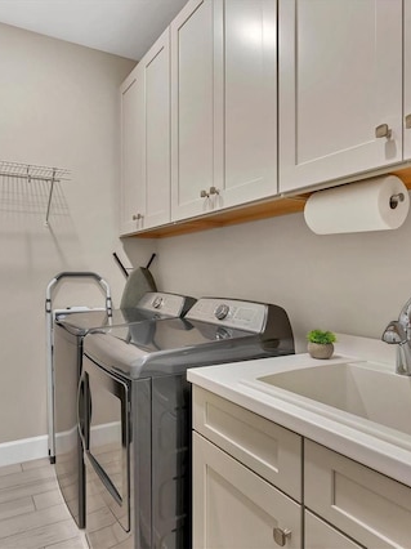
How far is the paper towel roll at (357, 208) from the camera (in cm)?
115.7
